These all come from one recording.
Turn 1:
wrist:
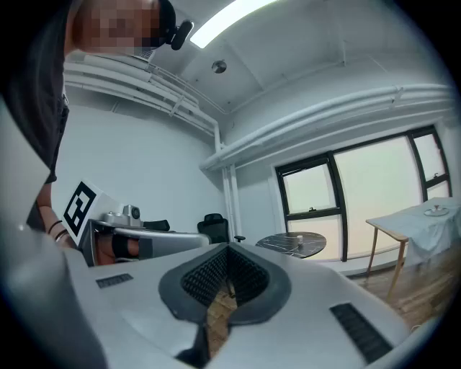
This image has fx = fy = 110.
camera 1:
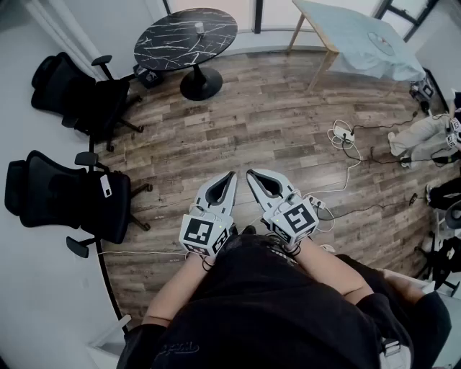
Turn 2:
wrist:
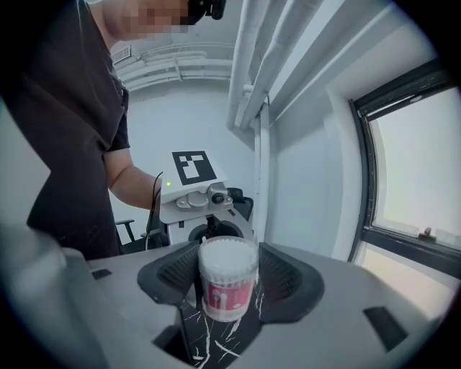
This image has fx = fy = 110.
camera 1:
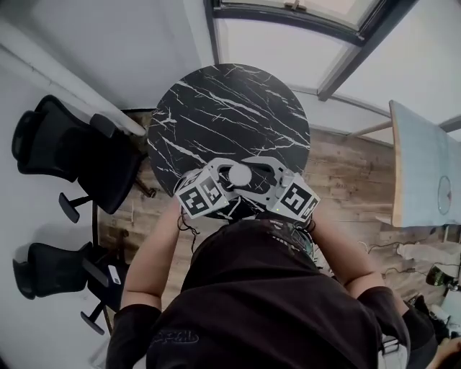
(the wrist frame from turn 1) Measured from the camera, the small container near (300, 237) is 3.1 ft away.
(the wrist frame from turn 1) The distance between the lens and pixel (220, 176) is 7.6 ft.
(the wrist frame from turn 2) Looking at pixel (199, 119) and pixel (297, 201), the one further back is pixel (199, 119).
